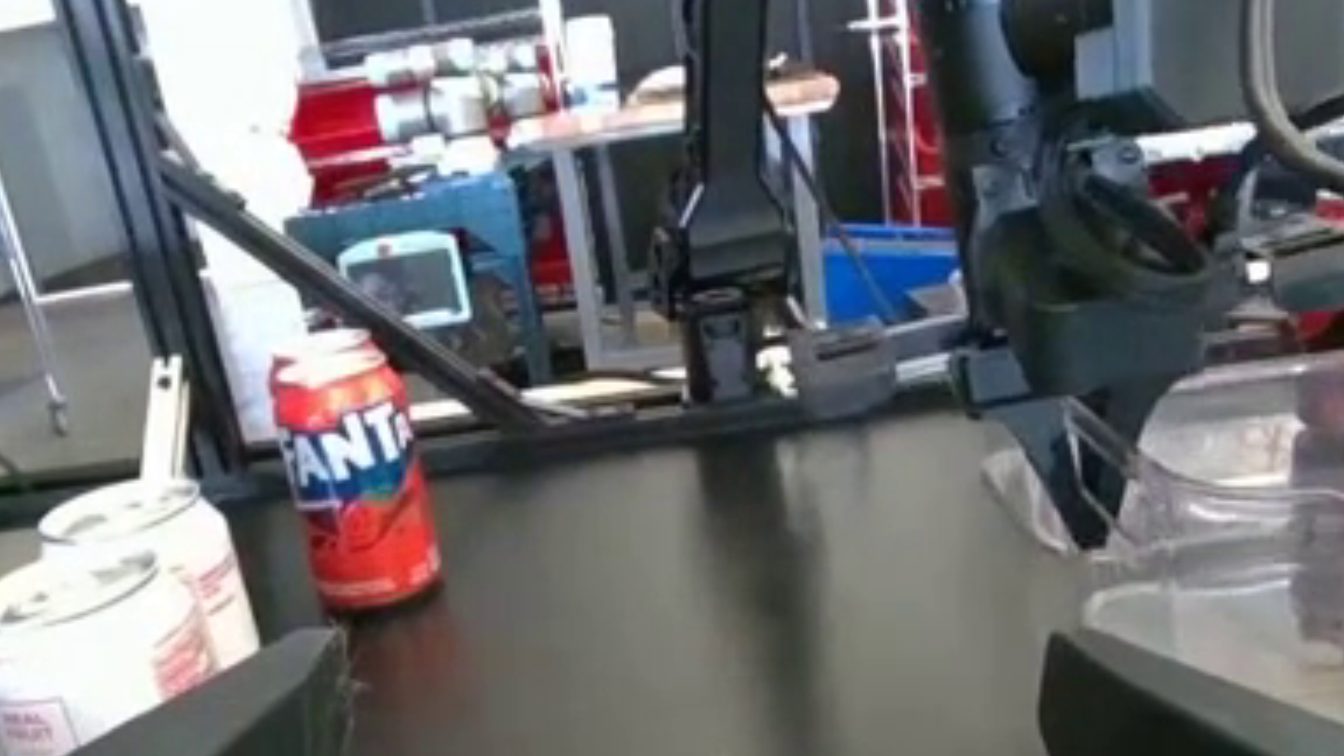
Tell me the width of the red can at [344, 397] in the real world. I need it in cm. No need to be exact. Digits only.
6
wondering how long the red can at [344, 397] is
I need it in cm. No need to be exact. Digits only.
12
